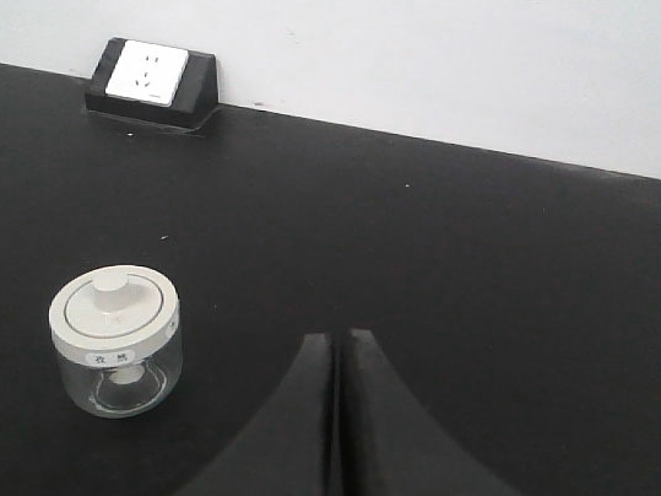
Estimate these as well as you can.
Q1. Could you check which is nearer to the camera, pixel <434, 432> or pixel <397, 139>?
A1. pixel <434, 432>

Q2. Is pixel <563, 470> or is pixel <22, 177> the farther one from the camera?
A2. pixel <22, 177>

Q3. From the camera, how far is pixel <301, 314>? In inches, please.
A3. 20.7

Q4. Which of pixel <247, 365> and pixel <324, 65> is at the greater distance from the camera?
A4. pixel <324, 65>

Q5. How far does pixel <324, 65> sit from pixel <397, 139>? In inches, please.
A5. 5.4

